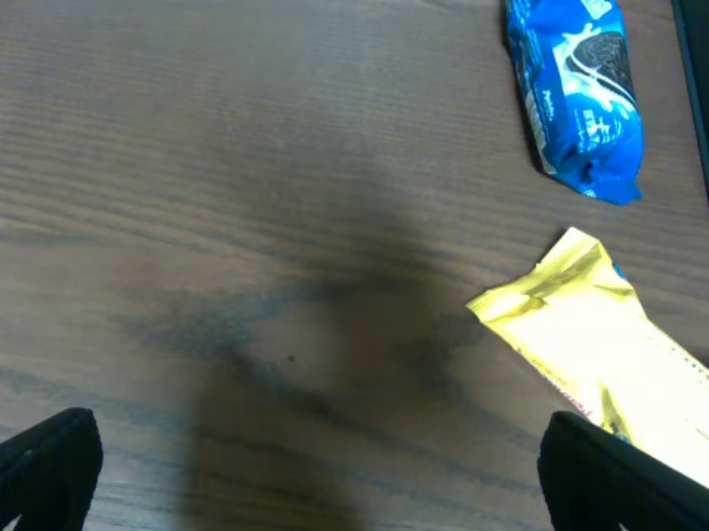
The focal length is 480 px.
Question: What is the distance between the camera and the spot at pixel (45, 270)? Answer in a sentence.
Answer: Along the camera's viewing axis, the spot at pixel (45, 270) is 20.2 centimeters out.

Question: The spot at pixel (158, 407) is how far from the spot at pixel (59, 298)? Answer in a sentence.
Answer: The direct distance between the spot at pixel (59, 298) and the spot at pixel (158, 407) works out to 6.6 centimeters.

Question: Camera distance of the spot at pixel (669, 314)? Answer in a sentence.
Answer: The range from the camera to the spot at pixel (669, 314) is 22.7 centimeters.

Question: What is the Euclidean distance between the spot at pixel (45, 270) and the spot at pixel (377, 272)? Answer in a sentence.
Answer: The Euclidean distance from the spot at pixel (45, 270) to the spot at pixel (377, 272) measures 14.8 centimeters.

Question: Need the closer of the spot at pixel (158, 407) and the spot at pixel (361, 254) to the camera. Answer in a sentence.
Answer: In the depth comparison of the spot at pixel (158, 407) and the spot at pixel (361, 254), the closer one is the spot at pixel (158, 407).

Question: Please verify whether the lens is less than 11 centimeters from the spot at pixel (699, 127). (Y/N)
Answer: N

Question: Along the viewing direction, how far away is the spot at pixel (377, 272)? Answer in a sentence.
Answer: From the viewpoint of this photo, the spot at pixel (377, 272) is 21.9 centimeters away.

